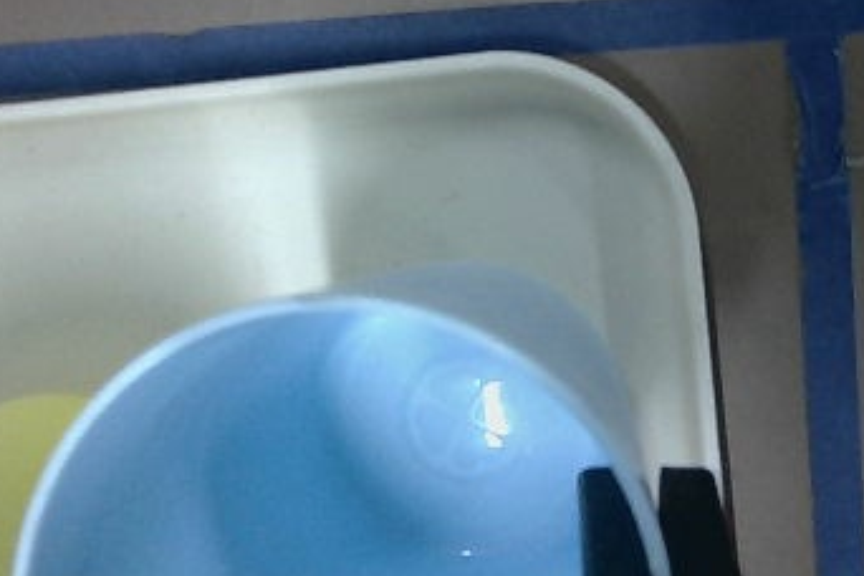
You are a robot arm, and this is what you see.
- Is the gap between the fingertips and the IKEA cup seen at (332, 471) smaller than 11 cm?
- Yep
